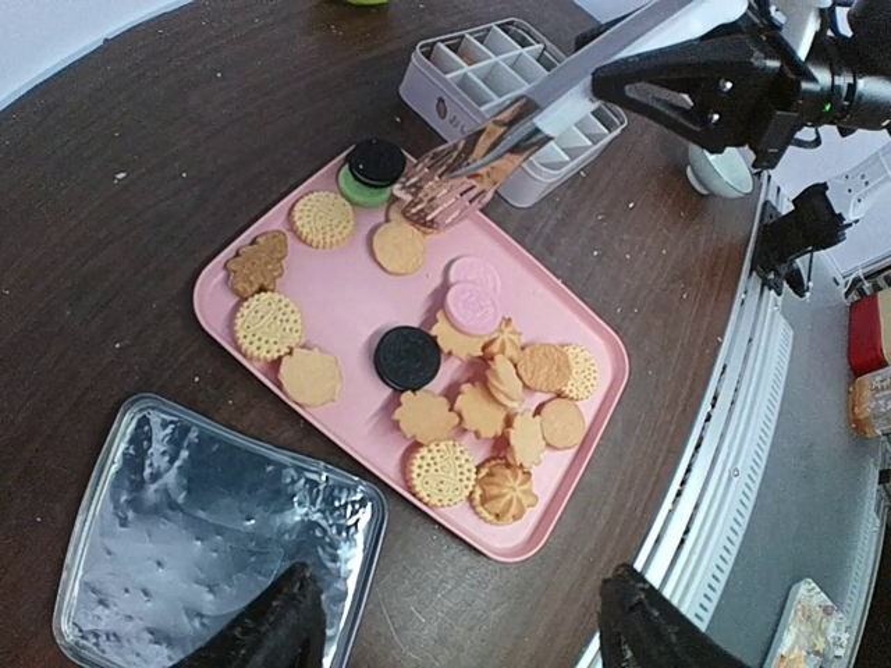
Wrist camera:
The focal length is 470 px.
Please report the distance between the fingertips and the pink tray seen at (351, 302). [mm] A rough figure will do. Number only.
262
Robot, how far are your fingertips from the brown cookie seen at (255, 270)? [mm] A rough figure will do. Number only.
268
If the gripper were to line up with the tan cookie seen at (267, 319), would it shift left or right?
left
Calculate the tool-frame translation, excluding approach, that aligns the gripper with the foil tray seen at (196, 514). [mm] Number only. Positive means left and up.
[164, -109]
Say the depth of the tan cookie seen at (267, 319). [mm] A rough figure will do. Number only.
292
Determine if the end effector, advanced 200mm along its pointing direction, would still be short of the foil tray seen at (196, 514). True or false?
false
